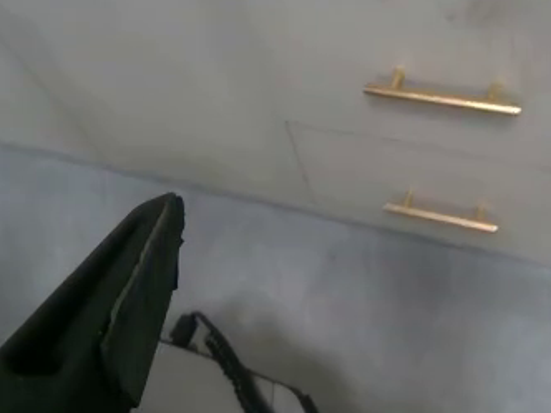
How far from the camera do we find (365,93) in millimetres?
604

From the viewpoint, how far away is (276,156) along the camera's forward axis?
80.2 cm

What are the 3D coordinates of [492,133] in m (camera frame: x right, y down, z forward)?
(0.242, -0.082, 0.584)

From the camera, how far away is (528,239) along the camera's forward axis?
75.6 cm

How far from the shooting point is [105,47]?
720mm

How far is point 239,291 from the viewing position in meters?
0.885

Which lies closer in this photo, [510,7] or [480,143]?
[510,7]

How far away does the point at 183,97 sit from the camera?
2.480 feet

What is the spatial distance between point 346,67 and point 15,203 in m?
0.793

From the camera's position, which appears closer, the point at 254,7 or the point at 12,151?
the point at 254,7

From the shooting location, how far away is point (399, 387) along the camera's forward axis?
742mm

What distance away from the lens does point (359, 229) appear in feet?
2.899

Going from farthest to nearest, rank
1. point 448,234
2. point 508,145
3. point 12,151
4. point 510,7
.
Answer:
point 12,151, point 448,234, point 508,145, point 510,7

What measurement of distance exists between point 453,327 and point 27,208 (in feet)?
2.682

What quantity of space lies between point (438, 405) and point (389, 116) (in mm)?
399

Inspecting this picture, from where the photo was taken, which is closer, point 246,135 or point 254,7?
point 254,7

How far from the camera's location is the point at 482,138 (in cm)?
59.6

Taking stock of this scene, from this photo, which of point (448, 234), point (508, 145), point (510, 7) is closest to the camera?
point (510, 7)

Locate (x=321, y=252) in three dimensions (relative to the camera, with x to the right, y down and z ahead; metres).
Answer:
(0.075, 0.075, 0.877)

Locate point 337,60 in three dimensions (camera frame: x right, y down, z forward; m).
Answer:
(0.067, -0.154, 0.577)

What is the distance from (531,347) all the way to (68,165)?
0.907 meters

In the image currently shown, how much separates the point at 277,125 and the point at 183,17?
18.1cm

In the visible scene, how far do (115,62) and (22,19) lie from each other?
0.396 ft
